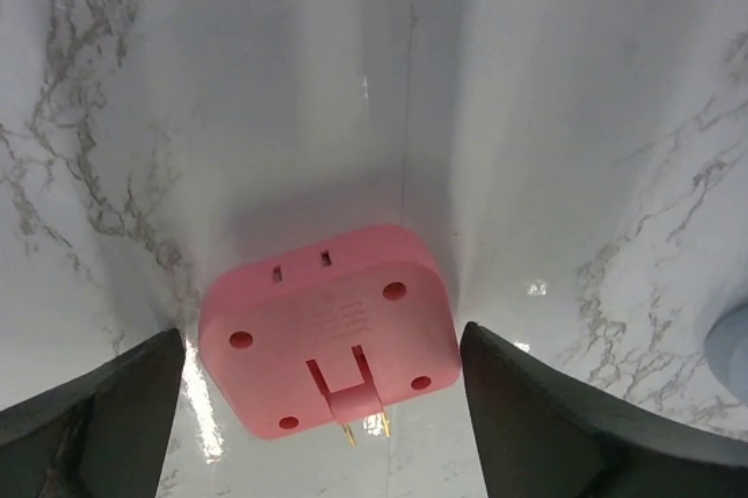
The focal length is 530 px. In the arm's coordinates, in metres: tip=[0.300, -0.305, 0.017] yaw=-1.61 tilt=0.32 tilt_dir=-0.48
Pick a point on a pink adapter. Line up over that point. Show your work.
Pink adapter: pixel (327, 331)
Where the gripper would land: (319, 342)
Offset right in the picture ≈ 0.001 m
Offset up in the picture ≈ 0.012 m
Picture right, in the arm's axes = (cos(yaw), sin(yaw)) = (cos(-1.61), sin(-1.61)) = (-0.039, -0.999)
Picture up, in the arm's axes = (-sin(yaw), cos(yaw)) = (0.999, -0.039)
Move = offset right × picture right + offset up × picture up = 0.001 × (-0.039, -0.999) + 0.012 × (0.999, -0.039) = (0.012, -0.001) m
Target = tip + move = (0.300, -0.305) + (0.012, -0.001) = (0.312, -0.306) m
Length of the move = √(0.012² + (-0.001)²) = 0.012 m
Lined up before moving (within 0.02 m)? 0.012 < 0.02, so yes
